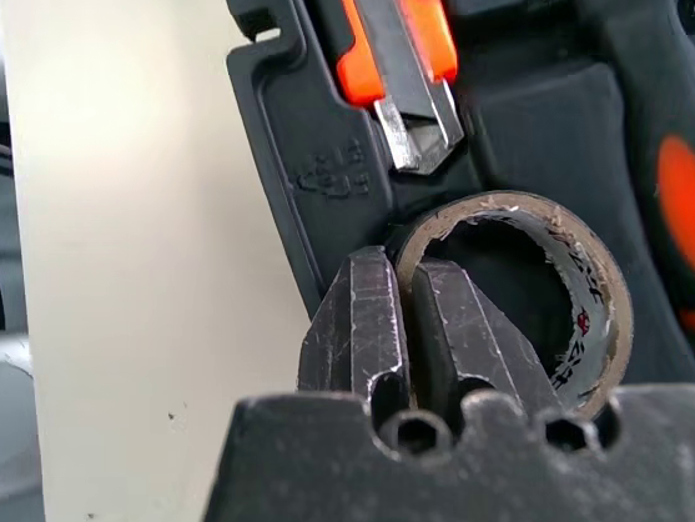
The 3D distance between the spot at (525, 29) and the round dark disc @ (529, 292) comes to 6.5 cm.
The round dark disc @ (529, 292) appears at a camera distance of 10.4 cm.
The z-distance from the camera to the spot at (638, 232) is 10.2 cm.
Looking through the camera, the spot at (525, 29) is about 11.8 cm away.
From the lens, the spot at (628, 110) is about 10.5 cm away.
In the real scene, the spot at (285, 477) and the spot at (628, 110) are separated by 10.3 cm, point to point.
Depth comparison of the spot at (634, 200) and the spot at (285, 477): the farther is the spot at (634, 200).
